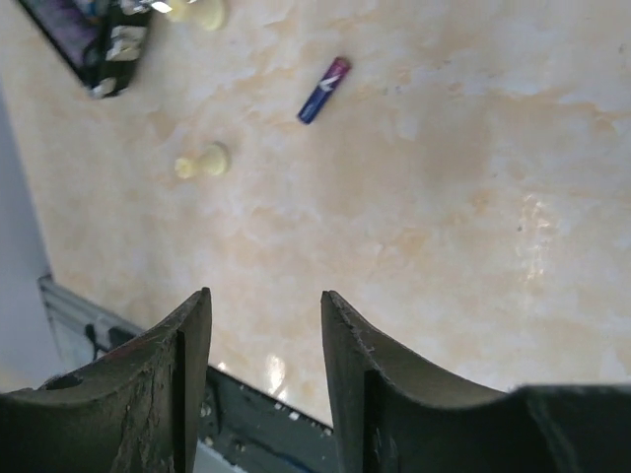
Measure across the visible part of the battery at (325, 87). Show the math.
Real size ≈ 4.4 cm
Endpoints: (301, 121), (346, 59)
Size in the image = √((346 − 301)² + (121 − 59)²) = 77 px
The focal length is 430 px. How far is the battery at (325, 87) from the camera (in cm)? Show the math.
Depth = focal length × real size / size in the image = 430 × 4.4 / 77 = 24.6 cm
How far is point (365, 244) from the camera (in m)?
0.275
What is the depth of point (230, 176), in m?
0.333
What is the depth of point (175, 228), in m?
0.401
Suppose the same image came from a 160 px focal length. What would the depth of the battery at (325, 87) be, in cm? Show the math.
Depth = focal length × real size / size in the image = 160 × 4.4 / 77 = 9.1 cm
